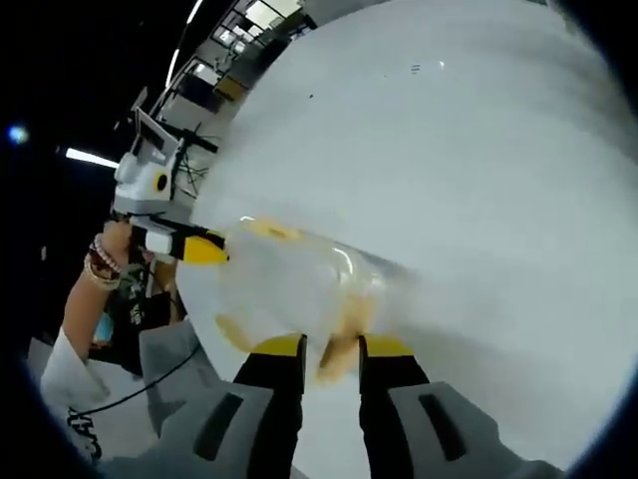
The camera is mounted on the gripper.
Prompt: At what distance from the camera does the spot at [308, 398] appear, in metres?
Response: 0.194 metres.

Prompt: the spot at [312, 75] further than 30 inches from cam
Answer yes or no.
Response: No.

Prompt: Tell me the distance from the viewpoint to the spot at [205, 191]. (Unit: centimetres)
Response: 60.2 centimetres.

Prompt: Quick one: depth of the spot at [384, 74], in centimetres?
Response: 24.2 centimetres.

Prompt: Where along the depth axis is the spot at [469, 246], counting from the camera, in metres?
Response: 0.141 metres.

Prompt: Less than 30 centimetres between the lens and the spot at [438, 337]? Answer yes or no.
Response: Yes.

